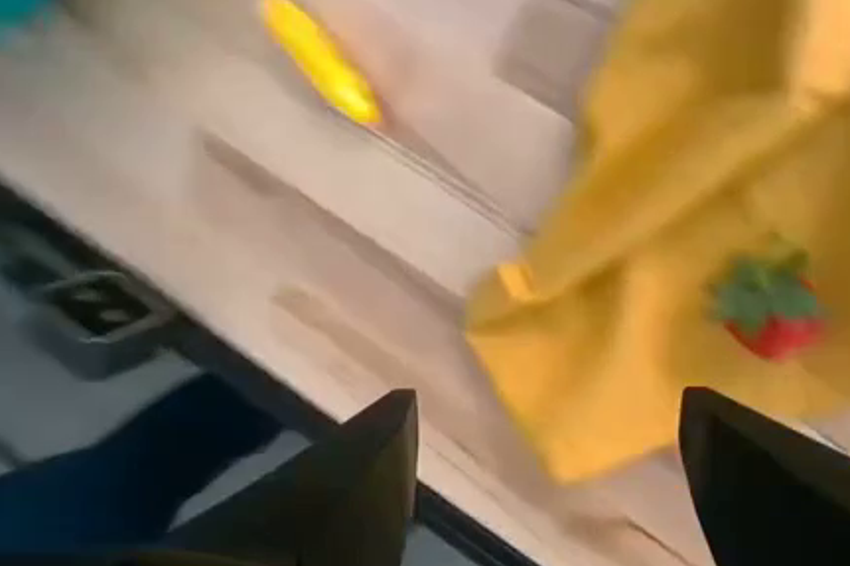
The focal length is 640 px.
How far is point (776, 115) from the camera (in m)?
0.20
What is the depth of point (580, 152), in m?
0.25
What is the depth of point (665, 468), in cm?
27.4
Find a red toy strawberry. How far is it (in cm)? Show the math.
Position in the image: (768, 302)
Endpoints: (754, 259), (782, 358)
Size in the image = √((782 - 754)² + (358 - 259)²) = 103 px
Real size ≈ 3.5 cm
Distance from the camera = focal length × real size / size in the image = 640 × 3.5 / 103 = 21.7 cm
